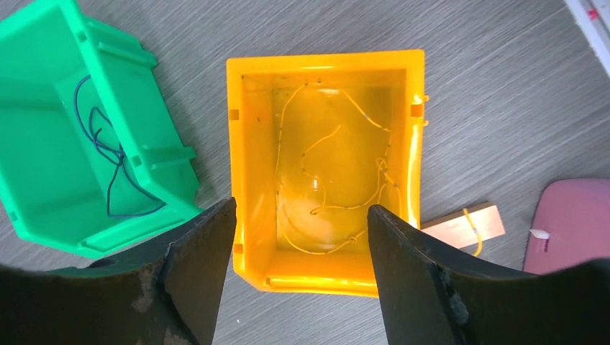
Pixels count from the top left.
1. Someone sharing the camera's viewpoint is told to glance toward the green bin at column 44, row 172. With 12 o'clock straight ahead, should they glance nearer 3 o'clock or 9 o'clock?
9 o'clock
2. Which image direction, left or right, takes a centred tool toward the green bin at column 44, row 172?
left
